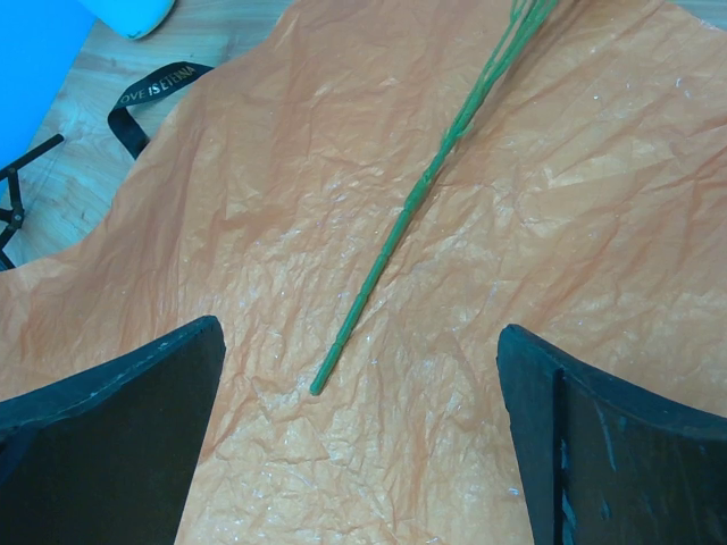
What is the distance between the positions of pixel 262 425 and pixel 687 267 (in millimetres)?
238

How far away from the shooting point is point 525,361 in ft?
0.383

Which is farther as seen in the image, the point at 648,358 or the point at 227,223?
the point at 227,223

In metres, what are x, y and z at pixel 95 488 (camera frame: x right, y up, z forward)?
(-0.046, -0.037, 0.085)

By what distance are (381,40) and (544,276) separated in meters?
0.215

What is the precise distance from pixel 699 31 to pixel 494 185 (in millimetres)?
121

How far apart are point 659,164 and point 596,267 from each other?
58 millimetres

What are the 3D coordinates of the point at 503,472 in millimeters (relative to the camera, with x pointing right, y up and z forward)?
(62, -88, 212)

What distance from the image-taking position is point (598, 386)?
0.294ft

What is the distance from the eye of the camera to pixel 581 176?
24.0 cm

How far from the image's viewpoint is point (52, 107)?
2.075 ft

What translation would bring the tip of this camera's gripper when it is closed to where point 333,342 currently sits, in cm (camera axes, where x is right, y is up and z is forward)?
(-1.6, -2.4, 13.9)

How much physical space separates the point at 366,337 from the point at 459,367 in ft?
0.196

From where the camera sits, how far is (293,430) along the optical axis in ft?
0.938

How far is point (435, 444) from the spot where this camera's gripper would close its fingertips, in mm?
114

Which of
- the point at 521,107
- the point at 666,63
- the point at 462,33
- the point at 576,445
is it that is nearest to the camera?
the point at 576,445

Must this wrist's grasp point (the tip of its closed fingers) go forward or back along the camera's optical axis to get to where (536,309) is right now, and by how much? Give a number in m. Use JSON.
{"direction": "forward", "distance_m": 0.079}

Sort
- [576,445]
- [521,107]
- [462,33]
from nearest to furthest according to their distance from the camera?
[576,445], [521,107], [462,33]

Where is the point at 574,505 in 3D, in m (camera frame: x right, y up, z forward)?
(0.039, -0.043, 0.088)

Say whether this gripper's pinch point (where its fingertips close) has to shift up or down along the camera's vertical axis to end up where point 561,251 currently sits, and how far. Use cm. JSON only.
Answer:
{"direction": "up", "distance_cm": 2.7}

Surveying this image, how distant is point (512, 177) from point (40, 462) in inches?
9.46

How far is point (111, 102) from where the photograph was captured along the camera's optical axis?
0.544 metres

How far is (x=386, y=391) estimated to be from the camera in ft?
0.856

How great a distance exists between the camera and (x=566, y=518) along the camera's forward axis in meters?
0.092

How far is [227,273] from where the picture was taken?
1.147 ft

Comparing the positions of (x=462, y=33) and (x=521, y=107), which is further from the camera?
(x=462, y=33)
